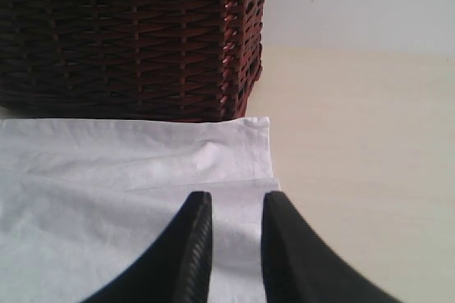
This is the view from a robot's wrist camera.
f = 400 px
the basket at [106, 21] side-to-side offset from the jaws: 4.6 inches to the left
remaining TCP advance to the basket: 10.9 inches
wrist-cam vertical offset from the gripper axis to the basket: 0.7 inches up
